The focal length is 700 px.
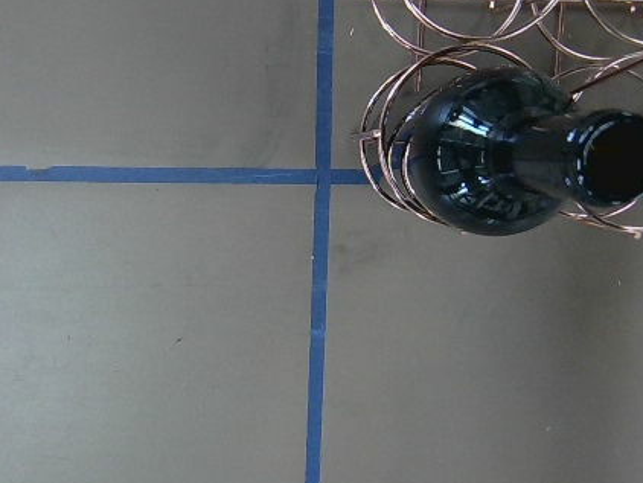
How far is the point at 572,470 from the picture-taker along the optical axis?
0.50m

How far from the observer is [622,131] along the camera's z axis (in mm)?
205

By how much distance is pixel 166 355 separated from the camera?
0.46 metres

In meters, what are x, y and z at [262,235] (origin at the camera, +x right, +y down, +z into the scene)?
(-0.038, -0.004, 0.456)

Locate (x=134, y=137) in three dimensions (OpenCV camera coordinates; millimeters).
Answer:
(-118, -66, 440)

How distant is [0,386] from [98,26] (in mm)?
245

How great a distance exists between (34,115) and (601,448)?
1.441 feet

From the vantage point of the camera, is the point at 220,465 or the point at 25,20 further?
the point at 220,465

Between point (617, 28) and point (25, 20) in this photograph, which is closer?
point (25, 20)

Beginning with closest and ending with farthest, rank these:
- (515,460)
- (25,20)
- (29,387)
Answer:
1. (25,20)
2. (29,387)
3. (515,460)

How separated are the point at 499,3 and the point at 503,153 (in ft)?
0.72

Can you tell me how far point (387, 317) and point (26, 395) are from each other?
0.25 metres

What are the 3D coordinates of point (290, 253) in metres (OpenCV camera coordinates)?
(-0.021, 0.008, 0.460)

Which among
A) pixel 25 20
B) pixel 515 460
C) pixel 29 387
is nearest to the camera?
pixel 25 20

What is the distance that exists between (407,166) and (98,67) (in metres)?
0.22

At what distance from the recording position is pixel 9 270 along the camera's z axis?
445 millimetres

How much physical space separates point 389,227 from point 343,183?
4.2 centimetres

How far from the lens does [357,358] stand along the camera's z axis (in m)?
0.47

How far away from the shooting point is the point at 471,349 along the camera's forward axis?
1.573ft

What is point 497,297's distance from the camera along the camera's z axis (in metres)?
0.48

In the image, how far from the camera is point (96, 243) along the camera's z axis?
0.45m

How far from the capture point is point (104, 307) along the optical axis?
454mm

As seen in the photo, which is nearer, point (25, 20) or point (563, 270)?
point (25, 20)
